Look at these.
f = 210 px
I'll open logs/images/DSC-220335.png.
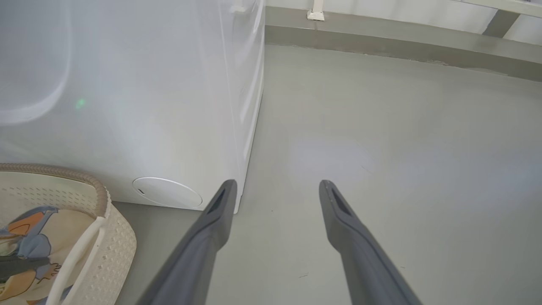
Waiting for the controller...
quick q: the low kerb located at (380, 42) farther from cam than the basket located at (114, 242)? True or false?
true
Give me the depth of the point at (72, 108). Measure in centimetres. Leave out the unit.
19.1
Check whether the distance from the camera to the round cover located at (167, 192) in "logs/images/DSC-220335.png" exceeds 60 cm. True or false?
false
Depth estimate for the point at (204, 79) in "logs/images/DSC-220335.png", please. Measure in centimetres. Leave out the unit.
15.9
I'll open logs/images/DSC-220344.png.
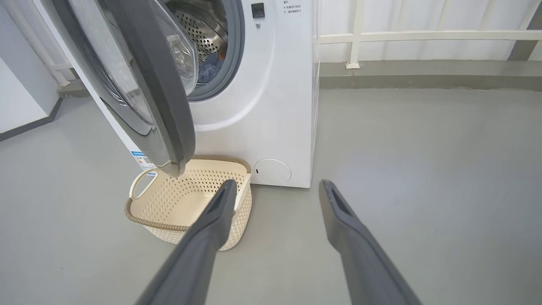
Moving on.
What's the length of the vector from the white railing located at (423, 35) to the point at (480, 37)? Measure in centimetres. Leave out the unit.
25.6
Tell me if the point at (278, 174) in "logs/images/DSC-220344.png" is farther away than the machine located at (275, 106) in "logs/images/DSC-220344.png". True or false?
true
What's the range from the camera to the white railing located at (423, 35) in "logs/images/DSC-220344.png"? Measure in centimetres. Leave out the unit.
95.3
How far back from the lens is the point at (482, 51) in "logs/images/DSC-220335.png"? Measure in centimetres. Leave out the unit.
76.7
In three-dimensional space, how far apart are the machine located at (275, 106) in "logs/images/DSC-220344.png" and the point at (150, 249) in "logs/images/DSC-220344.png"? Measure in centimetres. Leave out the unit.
47.2
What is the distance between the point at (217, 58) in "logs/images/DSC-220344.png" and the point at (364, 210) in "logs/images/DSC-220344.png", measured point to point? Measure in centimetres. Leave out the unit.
59.7
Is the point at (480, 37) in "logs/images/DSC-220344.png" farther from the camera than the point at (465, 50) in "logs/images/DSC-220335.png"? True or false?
true
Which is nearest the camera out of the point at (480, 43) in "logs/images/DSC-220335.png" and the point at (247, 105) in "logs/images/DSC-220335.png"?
point at (247, 105) in "logs/images/DSC-220335.png"
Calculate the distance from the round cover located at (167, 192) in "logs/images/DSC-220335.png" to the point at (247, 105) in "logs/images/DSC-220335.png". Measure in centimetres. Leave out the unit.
18.3
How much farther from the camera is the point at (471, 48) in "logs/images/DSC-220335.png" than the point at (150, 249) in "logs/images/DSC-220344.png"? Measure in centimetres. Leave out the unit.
26.9
